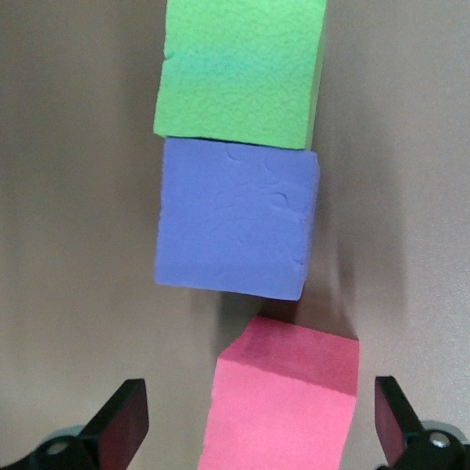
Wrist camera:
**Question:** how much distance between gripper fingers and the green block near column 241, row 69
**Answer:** The green block near column 241, row 69 is 12.6 centimeters away.

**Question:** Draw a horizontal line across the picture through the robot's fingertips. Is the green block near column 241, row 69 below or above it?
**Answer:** In the picture, the green block near column 241, row 69 is above the robot's fingertips.

